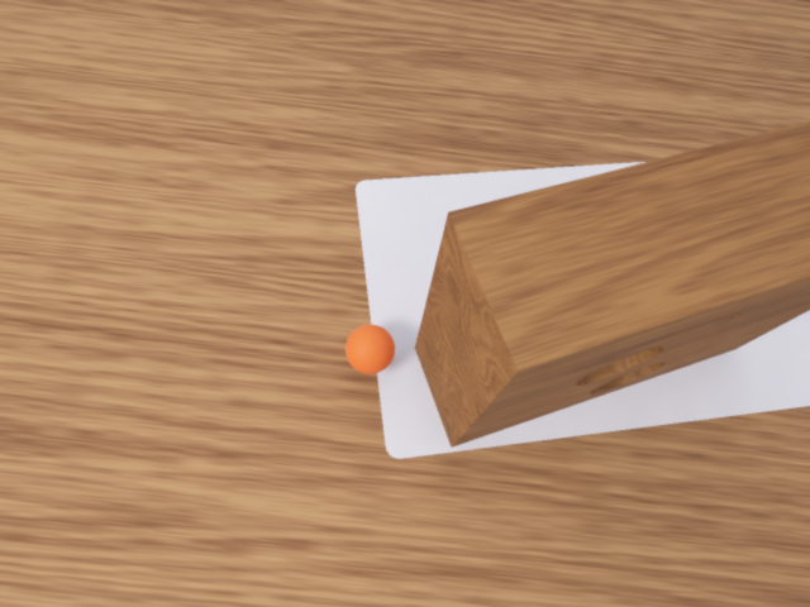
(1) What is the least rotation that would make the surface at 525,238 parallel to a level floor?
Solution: 0°.
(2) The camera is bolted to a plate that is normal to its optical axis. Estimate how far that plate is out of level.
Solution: 25°.
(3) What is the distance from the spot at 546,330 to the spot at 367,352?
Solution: 5.8 in.
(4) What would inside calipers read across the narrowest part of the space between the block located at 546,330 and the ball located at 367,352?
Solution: 0.6 in.
